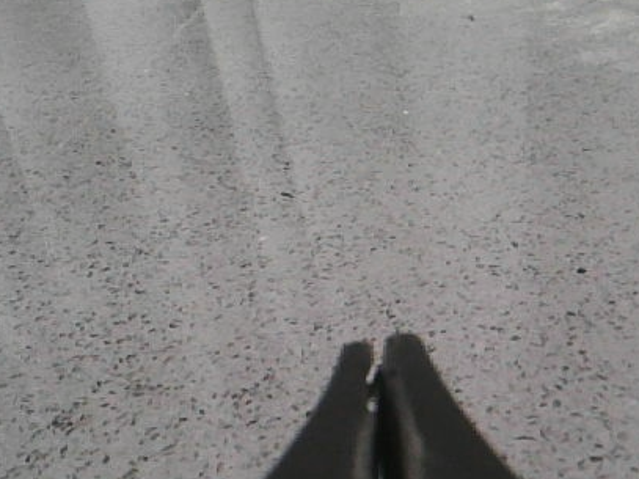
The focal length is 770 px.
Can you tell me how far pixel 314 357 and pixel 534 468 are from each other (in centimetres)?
7.3

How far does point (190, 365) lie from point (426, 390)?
0.155 m

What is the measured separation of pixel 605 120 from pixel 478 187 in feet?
0.297

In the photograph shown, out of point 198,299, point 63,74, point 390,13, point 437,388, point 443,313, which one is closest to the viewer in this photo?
point 437,388

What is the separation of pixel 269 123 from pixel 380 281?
0.502 feet

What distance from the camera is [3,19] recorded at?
59.8 centimetres

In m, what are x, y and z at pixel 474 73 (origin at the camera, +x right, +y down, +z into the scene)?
(0.088, -0.094, 0.428)

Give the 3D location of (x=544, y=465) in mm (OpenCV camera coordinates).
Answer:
(56, 56, 195)

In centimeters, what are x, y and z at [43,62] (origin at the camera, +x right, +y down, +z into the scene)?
(-17.7, -11.5, 50.8)

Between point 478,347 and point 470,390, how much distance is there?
0.018 meters

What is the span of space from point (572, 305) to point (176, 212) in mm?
163

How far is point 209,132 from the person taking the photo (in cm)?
39.0

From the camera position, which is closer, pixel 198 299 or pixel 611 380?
pixel 611 380

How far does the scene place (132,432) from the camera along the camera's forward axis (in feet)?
0.722

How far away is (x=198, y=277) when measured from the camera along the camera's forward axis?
281 mm

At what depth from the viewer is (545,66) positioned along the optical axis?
42.8 cm

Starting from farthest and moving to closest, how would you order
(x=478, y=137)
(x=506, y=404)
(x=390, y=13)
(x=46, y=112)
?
(x=390, y=13)
(x=46, y=112)
(x=478, y=137)
(x=506, y=404)

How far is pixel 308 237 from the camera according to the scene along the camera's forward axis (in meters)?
0.295

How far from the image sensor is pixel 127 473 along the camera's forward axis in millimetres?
208

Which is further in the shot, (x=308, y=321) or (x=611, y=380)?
(x=308, y=321)

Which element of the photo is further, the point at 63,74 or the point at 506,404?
the point at 63,74

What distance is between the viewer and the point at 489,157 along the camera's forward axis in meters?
0.338

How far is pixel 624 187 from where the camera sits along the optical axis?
0.305m
